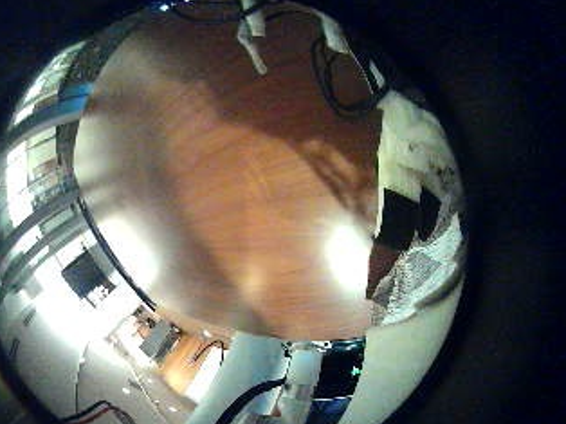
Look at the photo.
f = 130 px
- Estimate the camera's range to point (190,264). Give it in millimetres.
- Roughly 141 mm.
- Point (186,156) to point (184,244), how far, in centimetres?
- Roughly 10.4 cm.
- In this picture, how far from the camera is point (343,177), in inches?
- Roughly 3.7 in.
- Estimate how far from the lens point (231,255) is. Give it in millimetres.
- Roughly 127 mm.
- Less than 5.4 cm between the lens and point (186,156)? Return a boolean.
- False
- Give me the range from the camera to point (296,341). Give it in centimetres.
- Roughly 28.1 cm.
